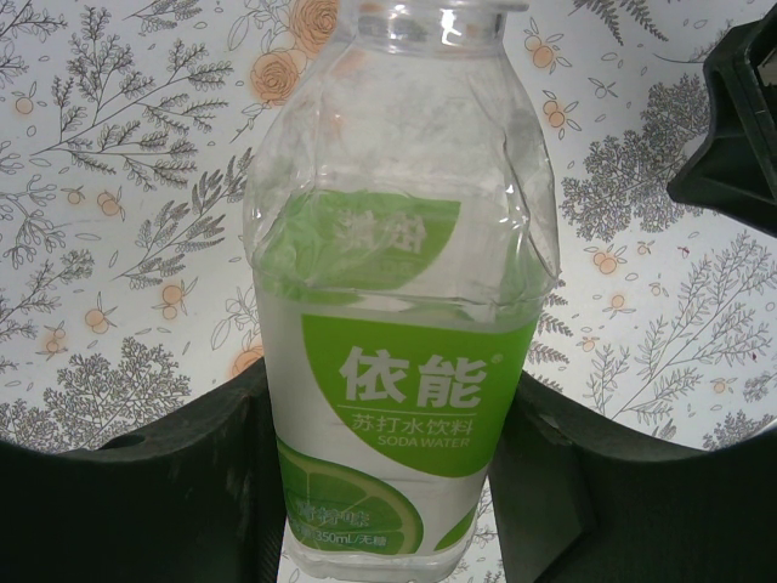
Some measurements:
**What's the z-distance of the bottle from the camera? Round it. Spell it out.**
Nine centimetres

